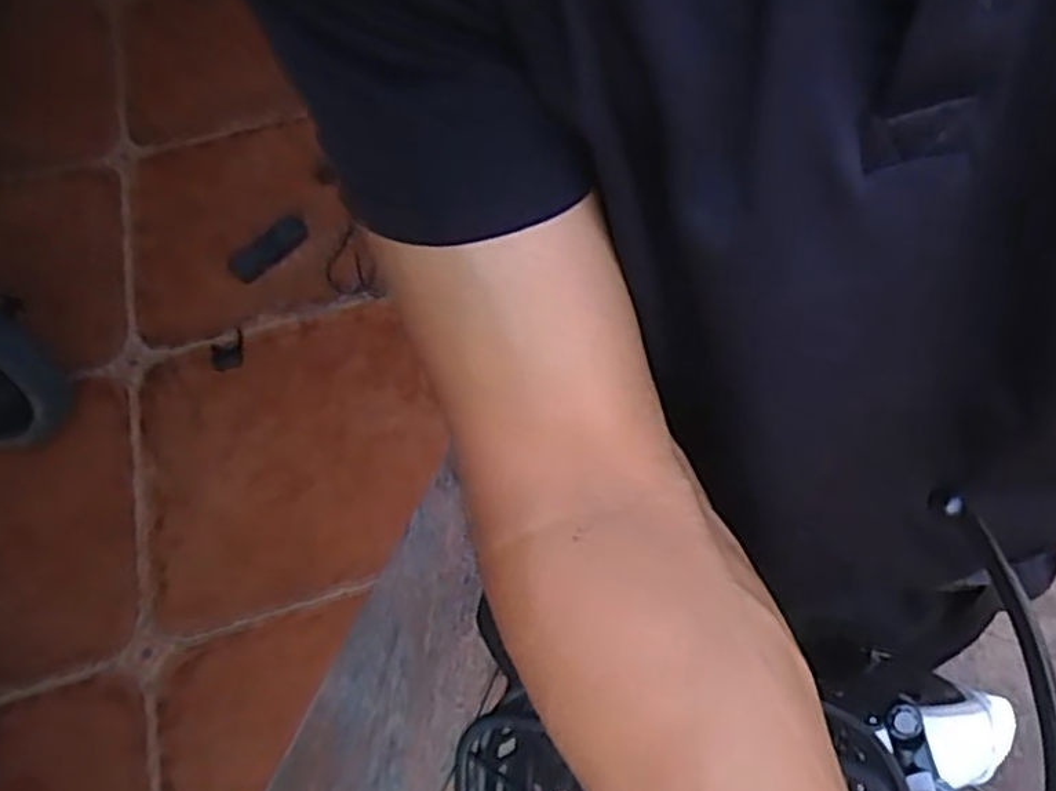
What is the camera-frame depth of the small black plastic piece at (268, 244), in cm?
141.1
